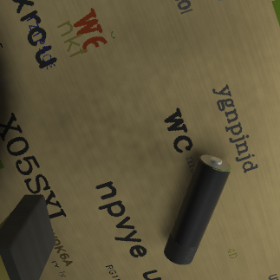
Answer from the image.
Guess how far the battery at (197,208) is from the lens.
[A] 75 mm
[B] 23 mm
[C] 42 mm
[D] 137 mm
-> D
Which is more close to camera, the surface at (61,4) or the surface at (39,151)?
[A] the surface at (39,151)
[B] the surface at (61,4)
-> B
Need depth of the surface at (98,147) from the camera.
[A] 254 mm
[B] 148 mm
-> B
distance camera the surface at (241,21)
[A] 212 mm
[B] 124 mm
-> B
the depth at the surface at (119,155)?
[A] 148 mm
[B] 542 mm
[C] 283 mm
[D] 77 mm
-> A
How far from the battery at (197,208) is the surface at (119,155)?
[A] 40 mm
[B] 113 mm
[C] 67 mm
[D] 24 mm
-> A
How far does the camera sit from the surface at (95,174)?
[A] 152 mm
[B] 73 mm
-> A
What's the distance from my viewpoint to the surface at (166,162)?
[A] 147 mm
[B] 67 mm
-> A
